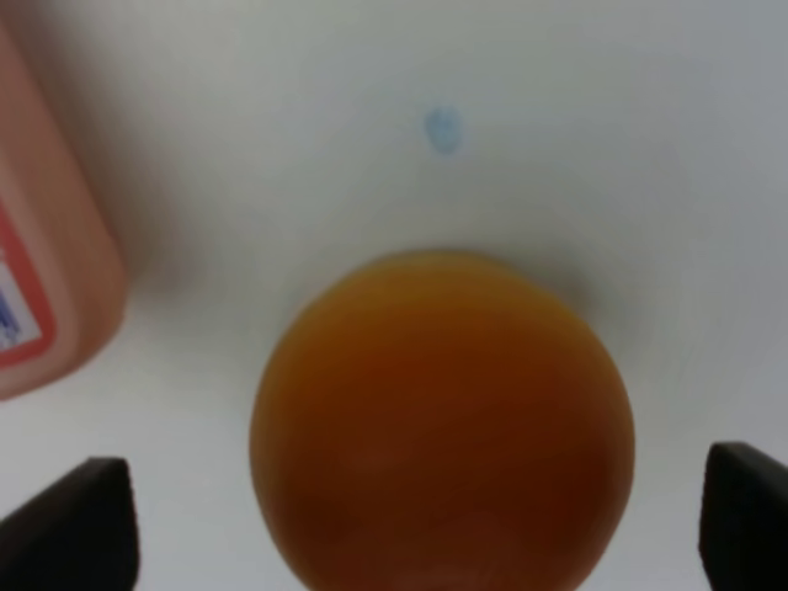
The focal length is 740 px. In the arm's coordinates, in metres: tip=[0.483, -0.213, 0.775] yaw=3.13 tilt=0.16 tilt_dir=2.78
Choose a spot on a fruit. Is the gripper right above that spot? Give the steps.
Fruit: pixel (445, 419)
Going straight down, the gripper lands at: (422, 491)
Error right in the picture ≈ 0.005 m
Error up in the picture ≈ 0.011 m
Picture right, in the arm's axes = (cos(yaw), sin(yaw)) = (cos(3.13), sin(3.13)) = (-1.000, 0.012)
Picture up, in the arm's axes = (-sin(yaw), cos(yaw)) = (-0.012, -1.000)
Move = error right × picture right + error up × picture up = 0.005 × (-1.000, 0.012) + 0.011 × (-0.012, -1.000) = (-0.005, -0.011) m
New position = tip + move = (0.483, -0.213) + (-0.005, -0.011) = (0.478, -0.224) m
Length of the move = √((-0.005)² + (-0.011)²) = 0.012 m
Lined up (within 0.02 m)? 0.012 < 0.02, so yes
